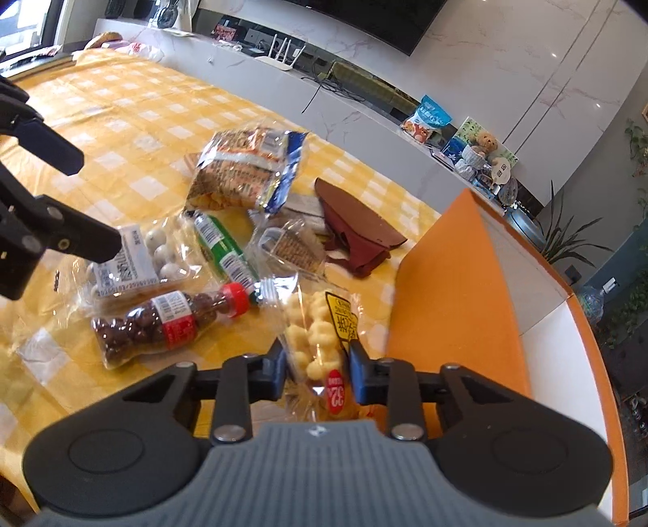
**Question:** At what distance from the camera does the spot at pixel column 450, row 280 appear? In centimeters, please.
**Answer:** That's 19.9cm.

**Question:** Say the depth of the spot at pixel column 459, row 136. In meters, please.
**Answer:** I'd estimate 1.399m.

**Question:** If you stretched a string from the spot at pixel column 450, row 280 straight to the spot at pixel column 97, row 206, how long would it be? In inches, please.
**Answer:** roughly 11.0in

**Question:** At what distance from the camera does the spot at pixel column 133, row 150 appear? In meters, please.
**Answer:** It's about 0.257m away.

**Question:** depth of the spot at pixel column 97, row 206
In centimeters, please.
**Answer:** The depth is 19.6cm.

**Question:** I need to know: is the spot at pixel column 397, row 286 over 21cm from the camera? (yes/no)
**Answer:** yes

